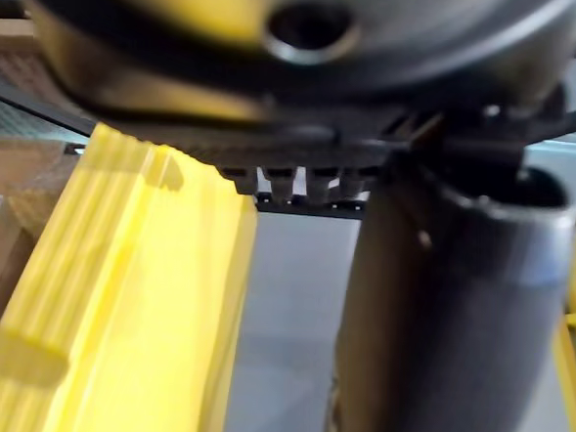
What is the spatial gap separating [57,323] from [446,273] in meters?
0.186

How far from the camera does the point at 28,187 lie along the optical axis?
297 millimetres

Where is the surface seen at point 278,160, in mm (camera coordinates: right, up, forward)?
(-2, 13, 70)

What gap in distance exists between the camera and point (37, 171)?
32.9 centimetres

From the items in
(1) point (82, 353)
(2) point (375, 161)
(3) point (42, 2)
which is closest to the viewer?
(3) point (42, 2)

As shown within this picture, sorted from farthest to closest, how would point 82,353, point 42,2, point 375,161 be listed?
point 82,353, point 375,161, point 42,2

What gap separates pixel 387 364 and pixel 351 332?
0.014 m

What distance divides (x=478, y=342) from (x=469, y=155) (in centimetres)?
3.0

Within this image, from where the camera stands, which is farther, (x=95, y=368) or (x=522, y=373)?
(x=95, y=368)

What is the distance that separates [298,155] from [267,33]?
1.08 inches

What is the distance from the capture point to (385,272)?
5.6cm

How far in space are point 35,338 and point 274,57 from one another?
0.612 ft

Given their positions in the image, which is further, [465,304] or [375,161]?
[375,161]

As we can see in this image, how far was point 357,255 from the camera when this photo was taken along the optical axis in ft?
0.229

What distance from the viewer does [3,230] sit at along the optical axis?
30.4cm

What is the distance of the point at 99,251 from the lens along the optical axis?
0.166m

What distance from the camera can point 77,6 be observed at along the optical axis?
40mm

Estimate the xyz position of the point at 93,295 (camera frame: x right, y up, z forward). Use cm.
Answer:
(-10.4, -4.3, 15.8)

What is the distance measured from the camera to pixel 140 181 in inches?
7.40

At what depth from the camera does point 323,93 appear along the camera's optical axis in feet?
0.149

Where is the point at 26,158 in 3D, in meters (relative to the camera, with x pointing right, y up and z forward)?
(-0.298, 0.065, 0.343)

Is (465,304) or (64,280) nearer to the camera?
(465,304)

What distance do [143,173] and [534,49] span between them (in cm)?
19.6
